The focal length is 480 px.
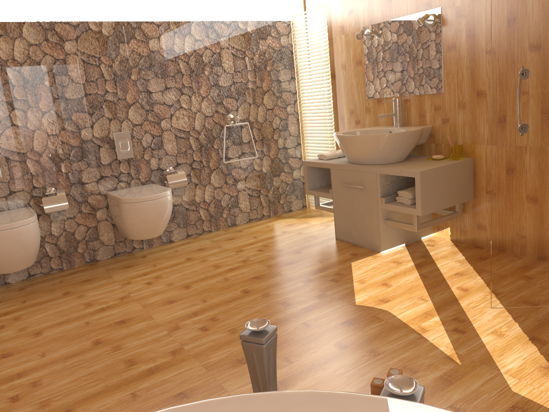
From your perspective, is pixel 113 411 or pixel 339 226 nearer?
pixel 113 411

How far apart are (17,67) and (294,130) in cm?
226

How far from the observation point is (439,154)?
3195 mm

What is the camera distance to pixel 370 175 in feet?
10.1

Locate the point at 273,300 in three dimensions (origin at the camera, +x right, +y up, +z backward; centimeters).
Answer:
(0, -51, -257)

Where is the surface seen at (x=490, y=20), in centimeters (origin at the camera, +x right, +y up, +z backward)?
(123, 106, -272)

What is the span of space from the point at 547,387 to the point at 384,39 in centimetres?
252

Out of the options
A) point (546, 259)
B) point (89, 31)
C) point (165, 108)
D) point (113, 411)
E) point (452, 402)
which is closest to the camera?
point (452, 402)

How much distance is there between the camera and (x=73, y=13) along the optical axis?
128 inches

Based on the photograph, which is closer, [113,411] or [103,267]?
[113,411]

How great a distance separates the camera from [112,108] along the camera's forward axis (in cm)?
347

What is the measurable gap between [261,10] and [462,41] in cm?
181

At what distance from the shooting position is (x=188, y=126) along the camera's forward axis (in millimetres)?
3809

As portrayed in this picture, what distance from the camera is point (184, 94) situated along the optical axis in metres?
3.75

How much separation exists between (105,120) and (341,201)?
1805 millimetres

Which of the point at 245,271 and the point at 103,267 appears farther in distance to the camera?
the point at 103,267

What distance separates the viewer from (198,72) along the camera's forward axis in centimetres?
379

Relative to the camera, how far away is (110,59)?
3419mm

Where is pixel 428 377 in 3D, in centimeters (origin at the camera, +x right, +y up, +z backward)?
(57, -64, -177)

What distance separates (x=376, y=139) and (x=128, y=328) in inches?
72.1

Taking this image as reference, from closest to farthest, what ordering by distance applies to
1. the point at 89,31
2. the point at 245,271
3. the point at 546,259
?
the point at 546,259 → the point at 245,271 → the point at 89,31

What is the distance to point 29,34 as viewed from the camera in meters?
3.12

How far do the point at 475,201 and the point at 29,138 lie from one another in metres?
2.97
